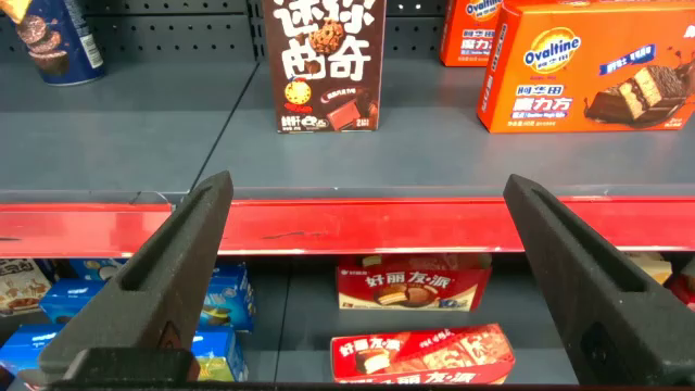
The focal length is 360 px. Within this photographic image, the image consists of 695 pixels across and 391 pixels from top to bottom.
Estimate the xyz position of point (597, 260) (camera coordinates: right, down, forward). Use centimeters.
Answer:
(6.1, 1.7, 8.7)

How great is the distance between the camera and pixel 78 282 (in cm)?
50.4

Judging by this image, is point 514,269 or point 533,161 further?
point 514,269

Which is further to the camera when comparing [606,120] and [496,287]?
[496,287]

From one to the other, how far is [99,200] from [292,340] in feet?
1.21

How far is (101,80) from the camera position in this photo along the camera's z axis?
0.42 meters

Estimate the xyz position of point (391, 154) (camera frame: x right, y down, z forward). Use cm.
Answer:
(3.6, -3.1, 28.8)

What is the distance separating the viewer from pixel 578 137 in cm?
31.6

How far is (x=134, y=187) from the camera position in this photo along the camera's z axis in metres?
0.26

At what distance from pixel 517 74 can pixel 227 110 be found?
0.27 metres

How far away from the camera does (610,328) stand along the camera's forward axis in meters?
0.07

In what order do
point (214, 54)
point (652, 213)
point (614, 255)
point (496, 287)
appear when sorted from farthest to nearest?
point (496, 287) > point (214, 54) > point (652, 213) > point (614, 255)

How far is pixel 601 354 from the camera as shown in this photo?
3.03 inches

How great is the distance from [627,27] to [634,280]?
0.927 feet

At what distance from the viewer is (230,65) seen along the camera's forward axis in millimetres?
458

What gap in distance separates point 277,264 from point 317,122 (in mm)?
398

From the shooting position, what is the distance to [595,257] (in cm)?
8.8

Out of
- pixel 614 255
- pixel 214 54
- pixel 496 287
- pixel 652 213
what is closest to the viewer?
pixel 614 255

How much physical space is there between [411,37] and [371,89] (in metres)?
0.21

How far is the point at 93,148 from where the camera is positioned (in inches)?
12.03

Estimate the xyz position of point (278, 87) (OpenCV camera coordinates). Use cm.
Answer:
(-5.4, -8.4, 28.4)

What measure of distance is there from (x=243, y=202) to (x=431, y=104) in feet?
0.71

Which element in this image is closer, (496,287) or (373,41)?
(373,41)
